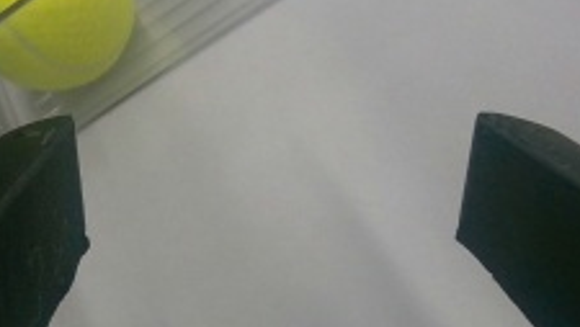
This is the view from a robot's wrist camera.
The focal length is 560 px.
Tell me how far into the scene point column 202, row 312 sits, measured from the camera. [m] Roughly 0.199 m from the viewpoint.
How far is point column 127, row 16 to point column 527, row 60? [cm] Just about 15.1 cm.
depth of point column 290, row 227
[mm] It's 204 mm away.
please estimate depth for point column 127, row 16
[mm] Around 220 mm.
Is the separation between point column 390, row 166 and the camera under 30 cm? yes
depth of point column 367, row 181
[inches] Maybe 8.0 in.
